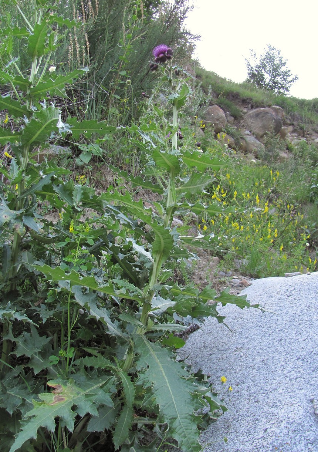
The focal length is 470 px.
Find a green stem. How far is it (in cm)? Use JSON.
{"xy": [165, 223], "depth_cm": 143.3}
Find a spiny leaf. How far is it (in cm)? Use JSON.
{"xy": [81, 282], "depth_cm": 118.0}
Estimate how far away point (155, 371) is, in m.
1.178
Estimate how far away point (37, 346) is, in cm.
130.6
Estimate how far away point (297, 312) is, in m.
1.662
